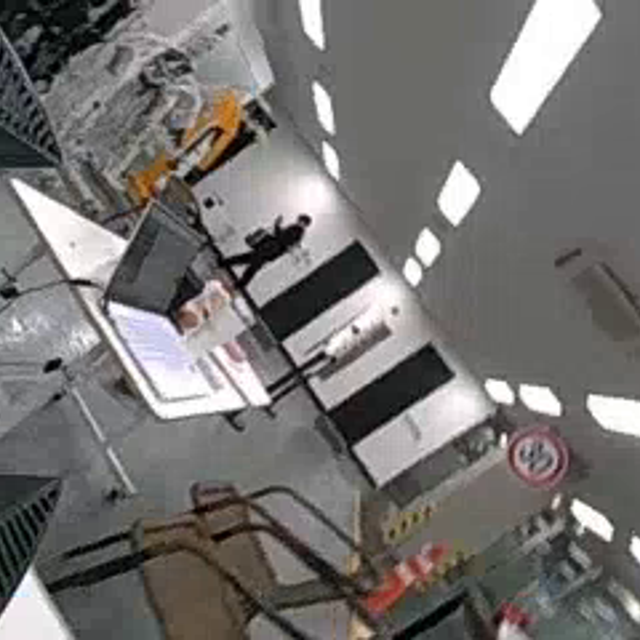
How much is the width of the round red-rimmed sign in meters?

0.46 m.

